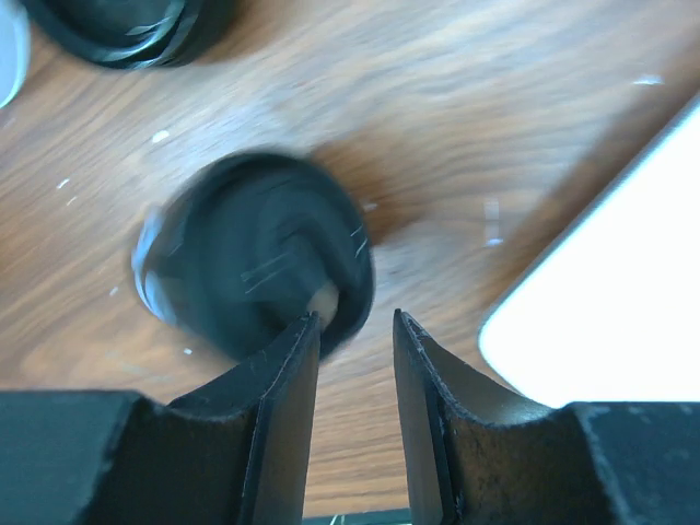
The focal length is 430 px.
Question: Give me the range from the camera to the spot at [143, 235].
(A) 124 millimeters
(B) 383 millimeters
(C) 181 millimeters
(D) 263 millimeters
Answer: D

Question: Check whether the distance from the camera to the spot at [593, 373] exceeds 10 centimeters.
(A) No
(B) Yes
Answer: B

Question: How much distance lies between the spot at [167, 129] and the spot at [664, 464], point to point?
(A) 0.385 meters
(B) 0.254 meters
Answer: B

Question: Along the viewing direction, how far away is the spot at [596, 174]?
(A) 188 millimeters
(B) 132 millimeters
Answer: A

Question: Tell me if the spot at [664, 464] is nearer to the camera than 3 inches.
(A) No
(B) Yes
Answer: B

